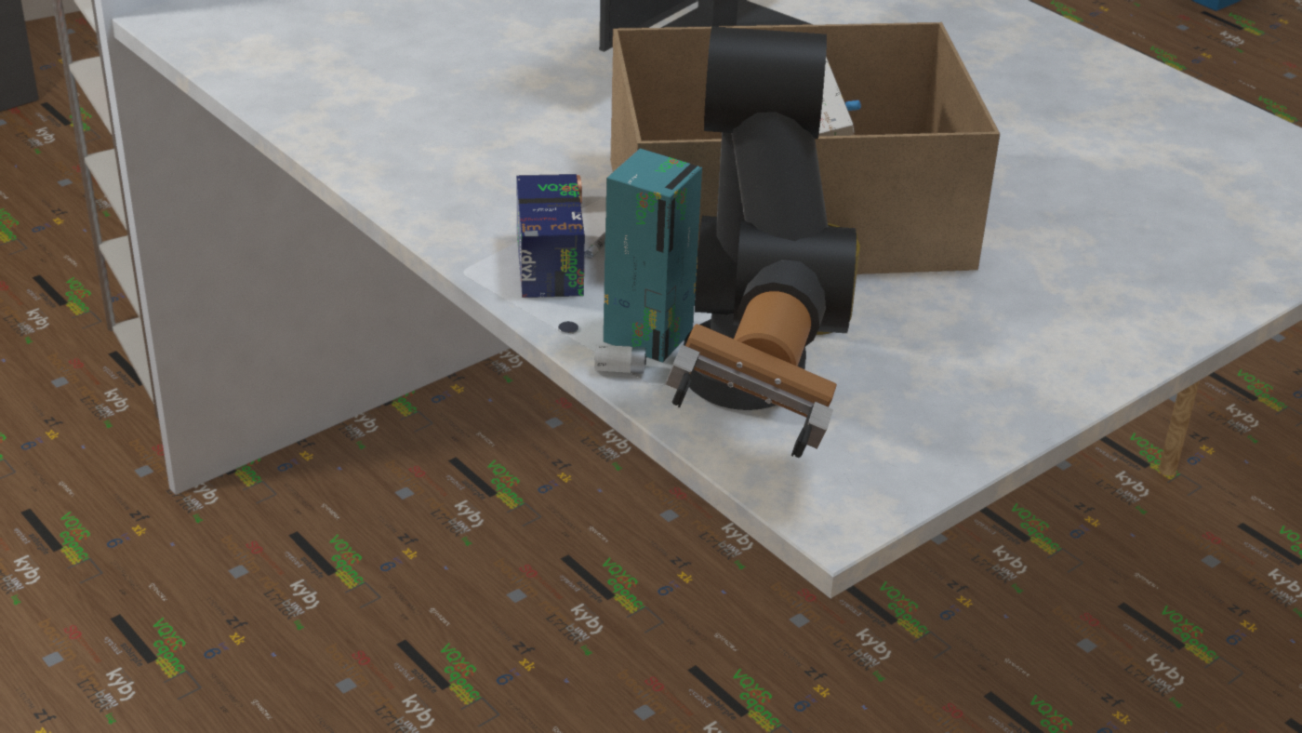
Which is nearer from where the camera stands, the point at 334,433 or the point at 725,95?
the point at 725,95

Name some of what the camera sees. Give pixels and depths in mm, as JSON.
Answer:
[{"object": "coin", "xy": [568, 327], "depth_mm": 1952}]

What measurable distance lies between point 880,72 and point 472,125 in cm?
49.4

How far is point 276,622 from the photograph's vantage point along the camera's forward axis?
2750mm

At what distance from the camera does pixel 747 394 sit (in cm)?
183.7

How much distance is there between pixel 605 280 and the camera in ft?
6.20

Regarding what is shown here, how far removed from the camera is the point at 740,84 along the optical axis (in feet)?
5.35

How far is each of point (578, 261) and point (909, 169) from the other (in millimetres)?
359

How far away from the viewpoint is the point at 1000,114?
2357 mm

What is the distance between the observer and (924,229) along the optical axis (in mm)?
2029

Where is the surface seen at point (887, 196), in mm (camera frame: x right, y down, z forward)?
(250, -179, 1999)

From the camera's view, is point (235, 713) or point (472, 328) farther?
point (472, 328)

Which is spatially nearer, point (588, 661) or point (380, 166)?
point (380, 166)

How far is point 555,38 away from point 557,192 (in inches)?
20.63

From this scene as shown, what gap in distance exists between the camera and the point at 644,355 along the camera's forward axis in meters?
1.88

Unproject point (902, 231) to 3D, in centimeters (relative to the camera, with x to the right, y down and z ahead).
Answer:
(27.0, -14.5, 202.7)

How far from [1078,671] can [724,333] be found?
3.749 ft

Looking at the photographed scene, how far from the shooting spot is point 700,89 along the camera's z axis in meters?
2.19
